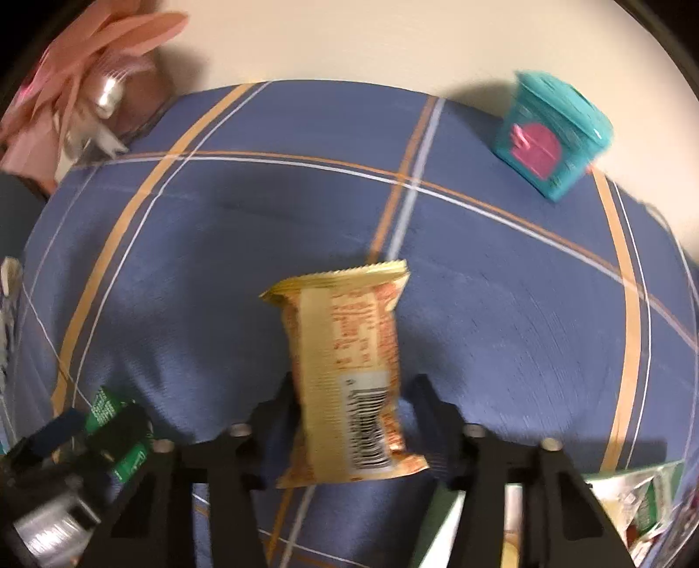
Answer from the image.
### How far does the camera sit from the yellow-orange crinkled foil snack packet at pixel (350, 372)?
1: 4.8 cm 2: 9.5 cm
2

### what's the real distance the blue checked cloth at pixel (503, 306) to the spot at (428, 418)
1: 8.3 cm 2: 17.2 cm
1

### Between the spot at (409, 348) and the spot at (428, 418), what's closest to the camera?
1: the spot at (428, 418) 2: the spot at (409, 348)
1

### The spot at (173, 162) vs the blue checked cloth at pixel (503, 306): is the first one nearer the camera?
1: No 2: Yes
1

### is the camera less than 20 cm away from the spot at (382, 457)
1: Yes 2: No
1

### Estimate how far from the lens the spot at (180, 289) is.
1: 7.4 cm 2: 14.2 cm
2

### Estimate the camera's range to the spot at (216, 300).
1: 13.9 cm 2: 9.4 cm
1

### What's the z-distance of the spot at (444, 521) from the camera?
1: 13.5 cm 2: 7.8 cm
2

